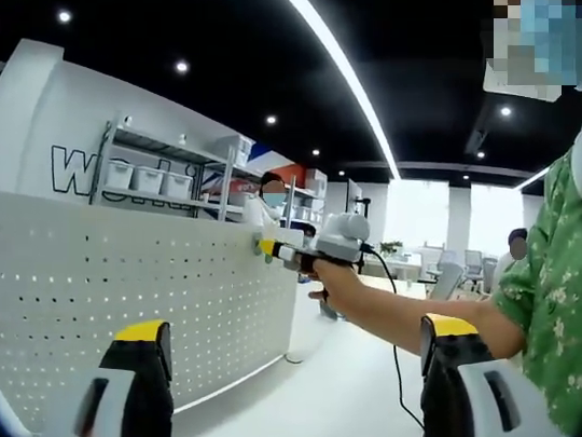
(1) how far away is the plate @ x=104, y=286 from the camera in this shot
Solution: about 0.201 m
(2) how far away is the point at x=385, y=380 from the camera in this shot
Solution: about 0.447 m
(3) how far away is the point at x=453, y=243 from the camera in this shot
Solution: about 4.563 m
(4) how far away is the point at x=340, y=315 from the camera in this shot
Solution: about 0.929 m
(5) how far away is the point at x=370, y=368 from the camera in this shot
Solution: about 0.515 m
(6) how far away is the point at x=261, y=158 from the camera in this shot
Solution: about 4.206 m
